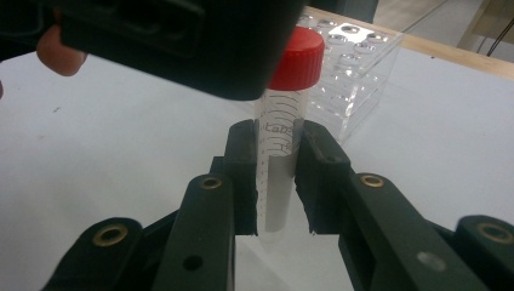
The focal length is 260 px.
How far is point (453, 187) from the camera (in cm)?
20.0
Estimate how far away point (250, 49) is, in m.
0.044
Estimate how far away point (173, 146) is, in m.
0.231
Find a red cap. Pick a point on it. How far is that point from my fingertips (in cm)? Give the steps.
Where the fingertips would meet: pixel (277, 160), depth ≈ 11.2 cm
Red cap: pixel (298, 69), depth ≈ 6.8 cm
Forward = object depth - fingertip depth = 6.8 - 11.2 = -4.4 cm
Right of the fingertips ≈ 0.2 cm
Down from the fingertips ≈ -2.6 cm
Straight-line distance = sqrt(forward^2 + right^2 + down^2) = sqrt((-4.4)^2 + 0.2^2 + (-2.6)^2) = 5.1 cm
